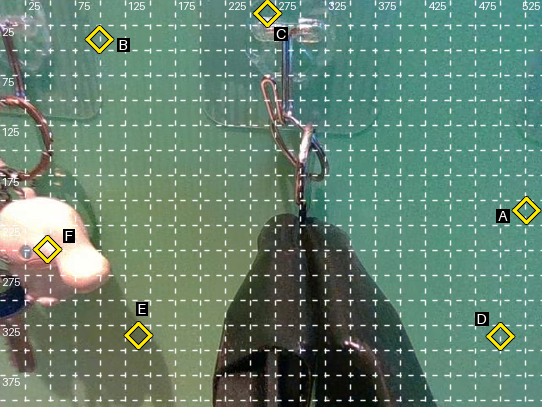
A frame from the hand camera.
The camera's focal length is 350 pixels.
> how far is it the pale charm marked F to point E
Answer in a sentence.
The vector from the pale charm marked F to point E has a length of 63 millimeters.
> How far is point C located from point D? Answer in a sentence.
Point C and point D are 140 millimeters apart.
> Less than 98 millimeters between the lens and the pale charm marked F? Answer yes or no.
No.
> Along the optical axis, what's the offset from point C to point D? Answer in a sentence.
Measured from the camera, point D sits behind point C by 30 millimeters.
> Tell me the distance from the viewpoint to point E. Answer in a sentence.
From the viewpoint of this photo, point E is 164 millimeters away.
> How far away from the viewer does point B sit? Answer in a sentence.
The image puts point B at a depth of 112 millimeters.
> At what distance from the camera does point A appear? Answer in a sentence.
Along the camera's viewing axis, point A is 110 millimeters out.
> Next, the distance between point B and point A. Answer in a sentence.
The straight-line distance between point B and point A is 149 millimeters.
